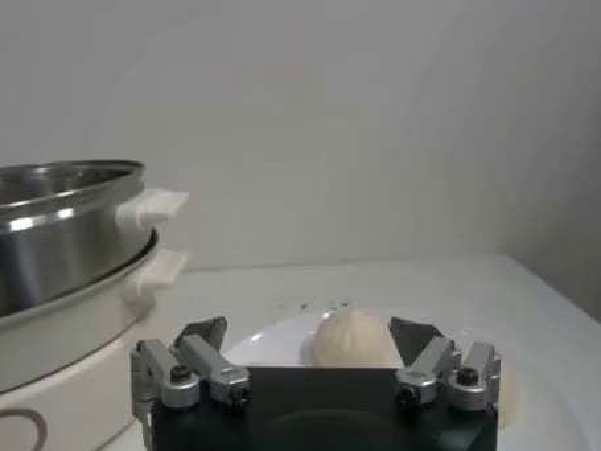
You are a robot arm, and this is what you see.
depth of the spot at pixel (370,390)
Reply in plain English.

From the lens, the spot at pixel (370,390) is about 0.153 m away.

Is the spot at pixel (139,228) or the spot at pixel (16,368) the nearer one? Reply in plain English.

Between the spot at pixel (139,228) and the spot at pixel (16,368), the lens is nearest to the spot at pixel (16,368).

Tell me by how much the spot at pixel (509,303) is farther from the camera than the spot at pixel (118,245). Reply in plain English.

Measured from the camera, the spot at pixel (509,303) sits behind the spot at pixel (118,245) by 0.264 m.

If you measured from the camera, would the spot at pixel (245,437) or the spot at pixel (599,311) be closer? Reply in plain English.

Of the spot at pixel (245,437) and the spot at pixel (599,311), the one in front from the camera's view is the spot at pixel (245,437).

